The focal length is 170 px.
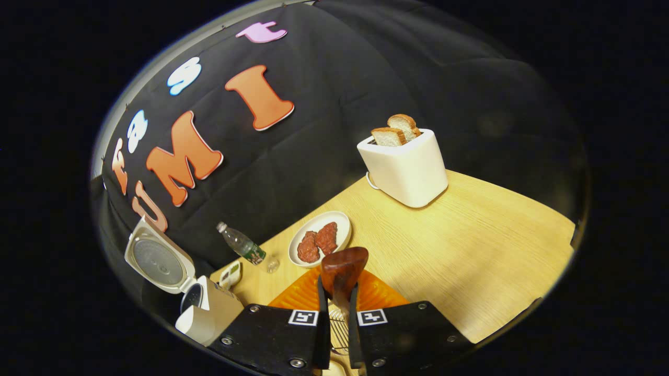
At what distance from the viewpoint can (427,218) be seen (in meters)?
0.301

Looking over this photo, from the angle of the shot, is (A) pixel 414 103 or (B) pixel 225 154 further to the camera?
(A) pixel 414 103

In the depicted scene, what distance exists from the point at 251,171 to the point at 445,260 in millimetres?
614

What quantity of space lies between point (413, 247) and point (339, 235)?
0.194 meters

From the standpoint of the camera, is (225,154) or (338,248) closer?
(338,248)

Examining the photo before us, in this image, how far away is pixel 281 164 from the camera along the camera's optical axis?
0.562 m

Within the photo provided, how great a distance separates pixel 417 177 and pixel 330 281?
26.2 centimetres

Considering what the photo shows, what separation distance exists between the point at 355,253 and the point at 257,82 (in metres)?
0.644

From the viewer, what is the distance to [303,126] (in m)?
0.534

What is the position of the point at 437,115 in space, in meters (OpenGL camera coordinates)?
(0.397, 0.343, -0.518)

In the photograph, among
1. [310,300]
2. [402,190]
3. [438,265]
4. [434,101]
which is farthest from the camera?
[434,101]

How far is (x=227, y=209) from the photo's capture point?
55.4cm

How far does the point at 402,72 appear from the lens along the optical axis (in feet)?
1.575

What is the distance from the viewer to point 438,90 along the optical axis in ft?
1.403

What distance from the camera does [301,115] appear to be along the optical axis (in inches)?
20.37

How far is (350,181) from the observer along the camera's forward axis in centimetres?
66.2

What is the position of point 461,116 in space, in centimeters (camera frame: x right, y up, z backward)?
(45.2, 31.3, -42.8)

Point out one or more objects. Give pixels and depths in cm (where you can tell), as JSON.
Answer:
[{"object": "metal wire holder", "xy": [338, 326]}, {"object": "dark reddish-brown wooden spoon", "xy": [343, 267], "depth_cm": 8.9}, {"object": "white toaster", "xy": [405, 164], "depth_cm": 27.3}, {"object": "small plastic bottle", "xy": [241, 245], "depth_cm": 36.8}]
